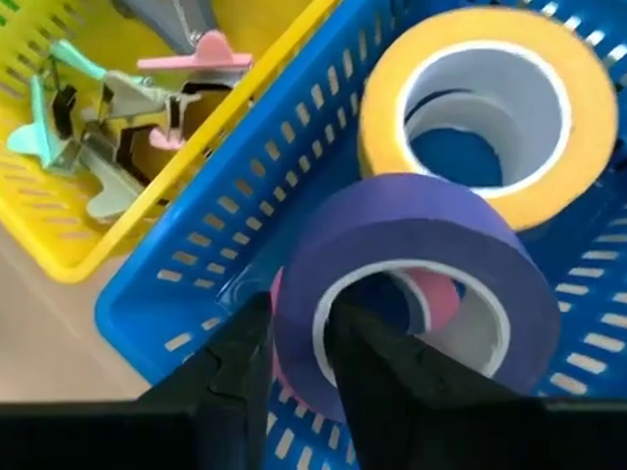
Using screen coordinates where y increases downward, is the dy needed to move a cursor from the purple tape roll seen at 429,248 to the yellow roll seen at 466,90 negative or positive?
Negative

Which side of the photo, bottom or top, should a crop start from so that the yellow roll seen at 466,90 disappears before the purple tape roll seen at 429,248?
Top

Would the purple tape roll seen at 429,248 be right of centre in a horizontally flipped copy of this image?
No

